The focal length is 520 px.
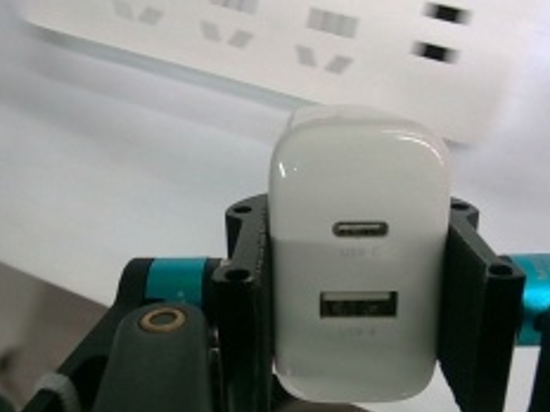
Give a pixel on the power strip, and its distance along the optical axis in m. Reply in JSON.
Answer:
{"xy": [269, 10], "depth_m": 0.207}

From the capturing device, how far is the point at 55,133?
0.911 ft

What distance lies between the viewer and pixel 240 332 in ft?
0.265

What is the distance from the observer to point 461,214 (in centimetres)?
11.0

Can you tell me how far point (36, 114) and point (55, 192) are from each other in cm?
4.2

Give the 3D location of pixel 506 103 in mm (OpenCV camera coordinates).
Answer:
(95, -42, 210)

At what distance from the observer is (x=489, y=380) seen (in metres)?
0.083

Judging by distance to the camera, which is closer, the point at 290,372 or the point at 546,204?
the point at 290,372

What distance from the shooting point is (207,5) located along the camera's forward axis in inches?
8.47

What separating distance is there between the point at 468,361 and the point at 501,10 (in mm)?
143

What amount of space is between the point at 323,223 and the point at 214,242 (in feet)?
0.550

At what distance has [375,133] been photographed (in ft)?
0.298

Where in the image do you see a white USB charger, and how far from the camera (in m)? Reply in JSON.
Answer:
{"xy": [359, 268], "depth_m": 0.096}

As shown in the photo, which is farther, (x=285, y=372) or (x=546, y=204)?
(x=546, y=204)

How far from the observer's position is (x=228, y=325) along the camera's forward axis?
8.1cm

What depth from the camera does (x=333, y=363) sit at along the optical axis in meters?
0.102

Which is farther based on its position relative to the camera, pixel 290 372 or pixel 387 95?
pixel 387 95

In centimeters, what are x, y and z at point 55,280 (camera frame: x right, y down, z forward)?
(-12.1, 4.2, 28.8)
